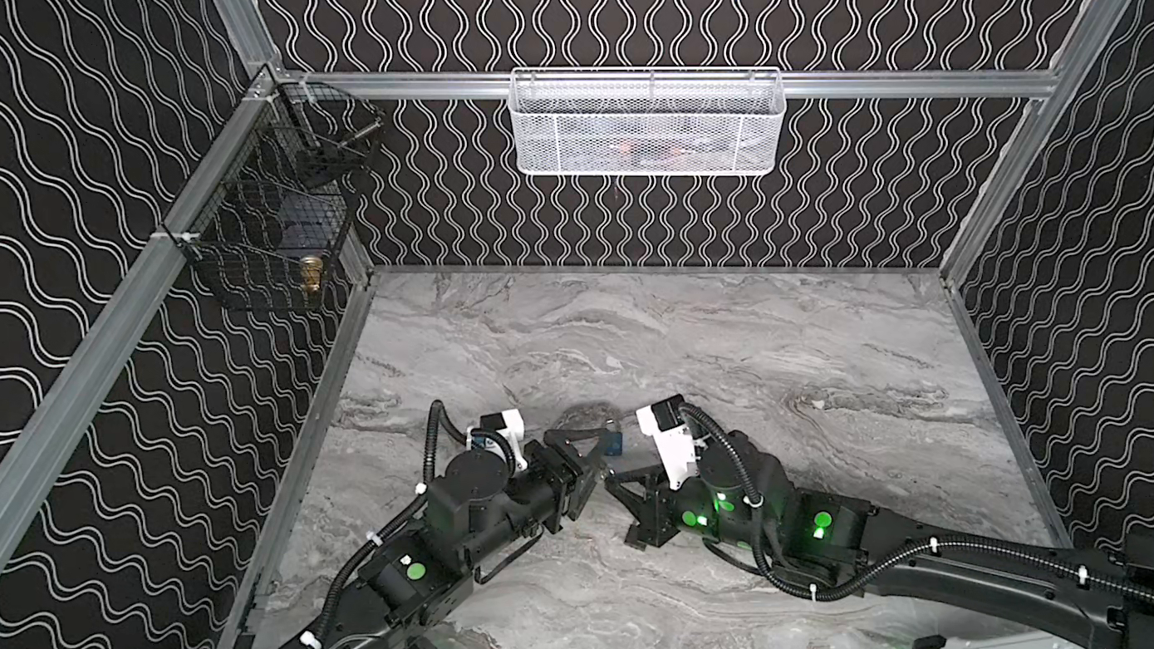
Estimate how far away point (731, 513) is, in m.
0.546
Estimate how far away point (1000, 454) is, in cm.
97.9
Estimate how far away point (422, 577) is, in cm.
55.4
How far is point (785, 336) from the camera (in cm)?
112.2
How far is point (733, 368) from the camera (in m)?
1.080
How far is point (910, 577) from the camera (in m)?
0.500
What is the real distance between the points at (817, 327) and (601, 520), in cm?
53.4
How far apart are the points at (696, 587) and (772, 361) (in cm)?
41.8
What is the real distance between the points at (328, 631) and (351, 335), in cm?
73.2
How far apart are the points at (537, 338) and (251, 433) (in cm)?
46.7
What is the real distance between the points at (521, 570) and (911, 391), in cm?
69.5
